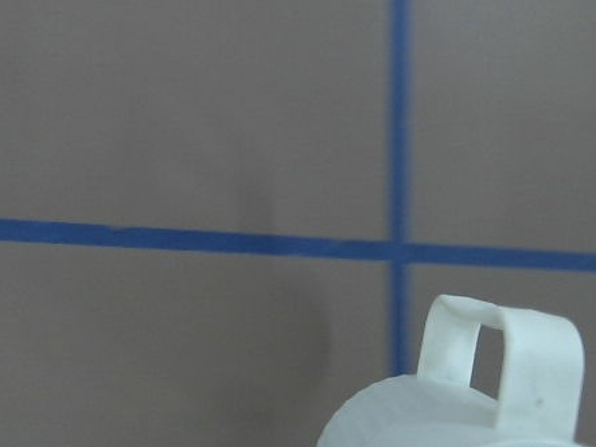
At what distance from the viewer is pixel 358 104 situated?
0.325 metres

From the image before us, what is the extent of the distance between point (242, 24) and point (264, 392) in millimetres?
182

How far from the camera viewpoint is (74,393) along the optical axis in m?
0.285

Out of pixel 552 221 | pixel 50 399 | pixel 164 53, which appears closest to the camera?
pixel 50 399

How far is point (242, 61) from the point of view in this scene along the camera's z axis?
1.032 ft

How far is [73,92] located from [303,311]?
0.152m

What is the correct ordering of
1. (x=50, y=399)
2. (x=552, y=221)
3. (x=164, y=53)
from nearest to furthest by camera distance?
(x=50, y=399), (x=164, y=53), (x=552, y=221)

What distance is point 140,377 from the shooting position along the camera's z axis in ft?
0.958

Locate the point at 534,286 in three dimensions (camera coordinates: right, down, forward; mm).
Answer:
(127, 34, 338)

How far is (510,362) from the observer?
6.56 inches

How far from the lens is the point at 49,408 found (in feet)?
0.926

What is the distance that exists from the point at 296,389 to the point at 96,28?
0.653 ft

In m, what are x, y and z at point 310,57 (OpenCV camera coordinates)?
(0.006, -0.084, 0.322)

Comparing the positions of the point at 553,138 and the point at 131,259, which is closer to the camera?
the point at 131,259

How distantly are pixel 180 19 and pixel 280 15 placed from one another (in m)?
0.050

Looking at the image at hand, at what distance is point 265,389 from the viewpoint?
0.304m

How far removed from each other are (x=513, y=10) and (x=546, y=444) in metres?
0.259

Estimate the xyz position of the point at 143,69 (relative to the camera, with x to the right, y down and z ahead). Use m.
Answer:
(-0.074, -0.074, 0.304)

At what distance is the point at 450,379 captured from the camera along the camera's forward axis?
0.718 ft

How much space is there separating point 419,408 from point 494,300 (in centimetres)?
16.4

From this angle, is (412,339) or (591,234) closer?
(412,339)

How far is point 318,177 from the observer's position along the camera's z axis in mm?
318
